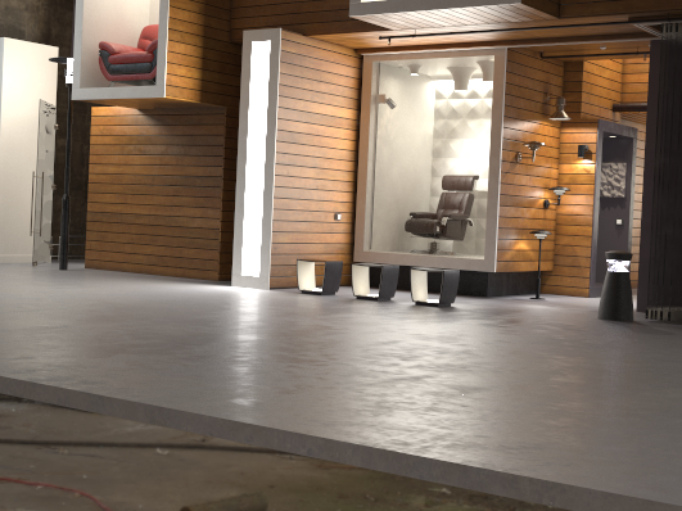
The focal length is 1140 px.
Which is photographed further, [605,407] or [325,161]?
[325,161]

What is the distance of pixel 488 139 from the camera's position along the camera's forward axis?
51.2ft

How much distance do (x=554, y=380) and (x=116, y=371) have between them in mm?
2590

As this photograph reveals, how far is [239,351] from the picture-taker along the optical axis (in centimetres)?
748

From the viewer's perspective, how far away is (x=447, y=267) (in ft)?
46.1

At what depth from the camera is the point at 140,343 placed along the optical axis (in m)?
7.60

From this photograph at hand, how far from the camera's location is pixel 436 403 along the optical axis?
578cm

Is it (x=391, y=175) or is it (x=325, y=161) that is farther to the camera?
(x=391, y=175)

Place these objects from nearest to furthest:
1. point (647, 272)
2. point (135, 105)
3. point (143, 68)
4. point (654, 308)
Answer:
point (654, 308)
point (647, 272)
point (143, 68)
point (135, 105)

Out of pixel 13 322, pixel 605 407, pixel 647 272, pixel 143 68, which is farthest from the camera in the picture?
pixel 143 68

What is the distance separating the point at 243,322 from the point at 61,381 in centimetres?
359

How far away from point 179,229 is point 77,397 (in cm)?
935

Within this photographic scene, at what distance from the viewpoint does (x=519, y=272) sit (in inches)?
579

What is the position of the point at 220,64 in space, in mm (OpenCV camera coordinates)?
(-1523, -2405, 14234)

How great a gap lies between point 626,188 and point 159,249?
6.46m

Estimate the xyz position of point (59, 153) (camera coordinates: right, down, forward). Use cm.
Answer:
(-445, -162, 1777)

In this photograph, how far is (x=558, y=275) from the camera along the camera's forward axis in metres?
15.1

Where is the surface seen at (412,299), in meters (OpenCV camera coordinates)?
(0.76, 0.47, 12.23)

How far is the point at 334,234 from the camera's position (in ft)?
47.5

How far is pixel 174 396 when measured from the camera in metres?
5.58

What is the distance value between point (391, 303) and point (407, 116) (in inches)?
159

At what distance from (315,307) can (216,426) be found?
617 cm

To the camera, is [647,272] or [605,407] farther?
[647,272]
